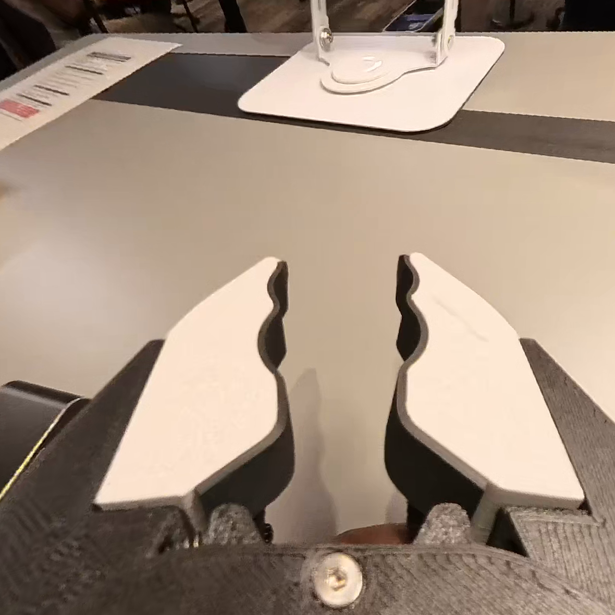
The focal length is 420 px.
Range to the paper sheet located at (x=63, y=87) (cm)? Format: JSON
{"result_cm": 61.0}
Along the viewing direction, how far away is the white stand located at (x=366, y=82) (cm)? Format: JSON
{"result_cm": 37.0}
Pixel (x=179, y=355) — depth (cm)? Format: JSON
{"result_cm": 9.2}
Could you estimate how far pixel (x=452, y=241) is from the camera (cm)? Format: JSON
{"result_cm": 23.8}
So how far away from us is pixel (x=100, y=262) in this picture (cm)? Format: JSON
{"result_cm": 32.2}
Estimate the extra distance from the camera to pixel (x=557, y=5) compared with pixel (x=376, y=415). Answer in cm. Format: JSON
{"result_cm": 206.9}
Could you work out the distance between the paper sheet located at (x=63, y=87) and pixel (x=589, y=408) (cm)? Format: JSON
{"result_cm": 73.8}
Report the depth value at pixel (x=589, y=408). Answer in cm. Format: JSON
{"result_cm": 7.2}
